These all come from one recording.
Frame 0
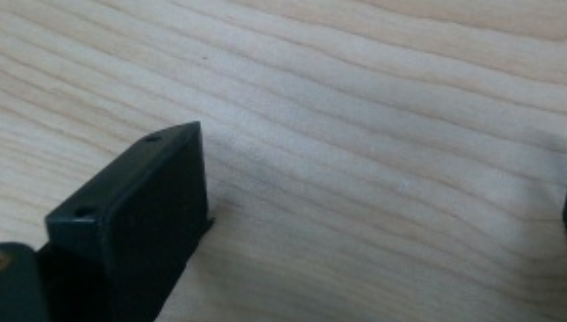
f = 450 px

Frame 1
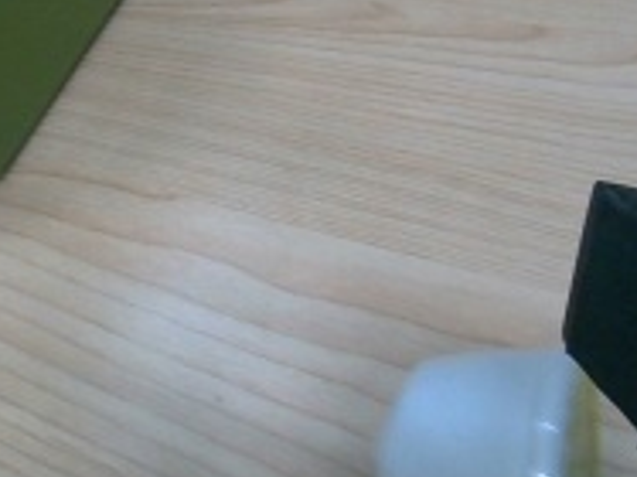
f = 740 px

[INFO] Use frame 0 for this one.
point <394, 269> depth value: 95 millimetres
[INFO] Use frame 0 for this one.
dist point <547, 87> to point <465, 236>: 47 millimetres
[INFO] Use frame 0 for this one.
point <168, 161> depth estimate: 78 millimetres
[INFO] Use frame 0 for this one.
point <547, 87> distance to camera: 107 millimetres
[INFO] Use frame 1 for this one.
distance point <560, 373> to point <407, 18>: 150 millimetres
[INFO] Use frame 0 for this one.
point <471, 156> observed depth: 103 millimetres
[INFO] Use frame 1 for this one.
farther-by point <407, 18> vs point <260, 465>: 84 millimetres
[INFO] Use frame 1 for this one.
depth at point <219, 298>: 187 millimetres
